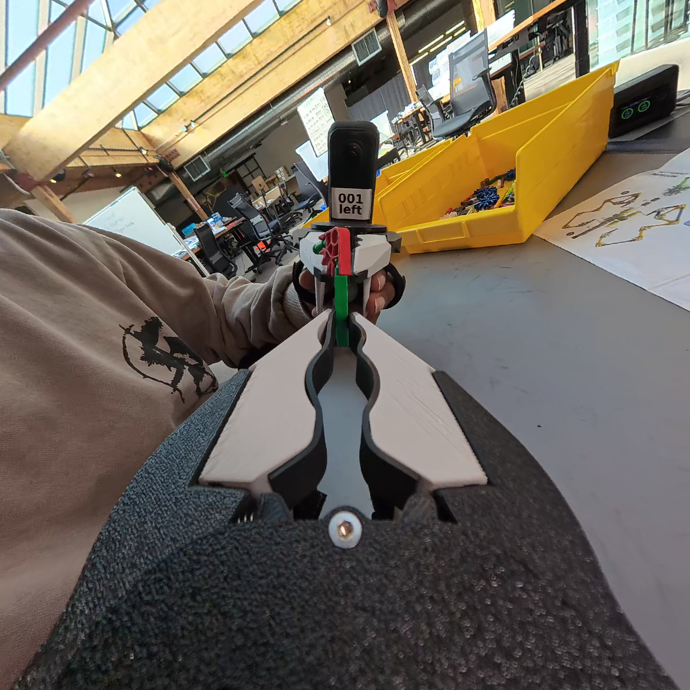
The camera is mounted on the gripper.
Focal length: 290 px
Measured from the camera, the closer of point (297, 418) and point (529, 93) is point (297, 418).
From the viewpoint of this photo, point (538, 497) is 61mm away.
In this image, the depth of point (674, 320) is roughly 190mm.
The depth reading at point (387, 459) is 68mm.
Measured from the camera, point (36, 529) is 175mm away.
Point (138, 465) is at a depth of 235mm.
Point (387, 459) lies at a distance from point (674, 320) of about 243mm.
